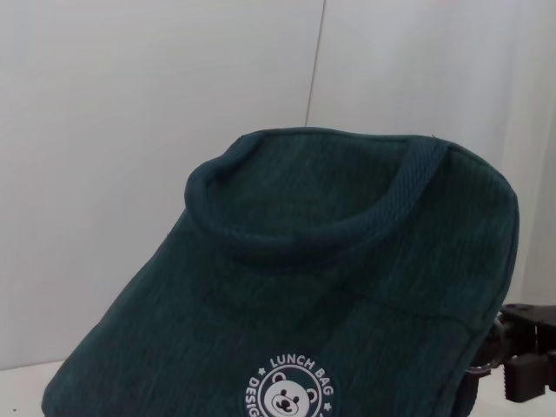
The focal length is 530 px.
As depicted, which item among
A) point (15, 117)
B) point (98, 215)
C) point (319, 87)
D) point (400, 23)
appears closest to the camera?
point (15, 117)

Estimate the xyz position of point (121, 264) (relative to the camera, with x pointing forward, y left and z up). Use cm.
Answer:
(47.3, 13.5, -4.8)

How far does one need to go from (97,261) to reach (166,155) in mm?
114

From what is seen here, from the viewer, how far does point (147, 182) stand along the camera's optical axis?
481 millimetres

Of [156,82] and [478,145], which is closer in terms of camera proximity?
[156,82]

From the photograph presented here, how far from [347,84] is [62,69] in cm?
38.6

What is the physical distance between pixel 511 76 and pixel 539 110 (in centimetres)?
25.0

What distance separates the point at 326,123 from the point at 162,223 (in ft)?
0.889

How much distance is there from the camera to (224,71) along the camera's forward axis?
531 millimetres

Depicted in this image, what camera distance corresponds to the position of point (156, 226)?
0.496m

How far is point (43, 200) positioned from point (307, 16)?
368 millimetres

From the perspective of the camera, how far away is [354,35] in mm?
687

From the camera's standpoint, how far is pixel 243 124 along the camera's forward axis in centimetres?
56.1

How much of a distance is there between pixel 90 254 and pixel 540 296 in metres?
1.323

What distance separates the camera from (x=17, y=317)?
1.351 ft

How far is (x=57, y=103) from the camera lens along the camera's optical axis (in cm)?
40.9

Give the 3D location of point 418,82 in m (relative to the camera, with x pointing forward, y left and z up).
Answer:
(0.830, -0.228, 0.201)

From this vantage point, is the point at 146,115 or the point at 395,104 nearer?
the point at 146,115

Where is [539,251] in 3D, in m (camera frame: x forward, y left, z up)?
(1.439, -0.721, -0.109)

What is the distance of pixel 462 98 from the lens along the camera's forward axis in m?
0.964

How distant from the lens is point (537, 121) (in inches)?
52.37

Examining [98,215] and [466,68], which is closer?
[98,215]

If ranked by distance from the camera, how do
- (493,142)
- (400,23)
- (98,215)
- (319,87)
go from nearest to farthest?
(98,215) < (319,87) < (400,23) < (493,142)
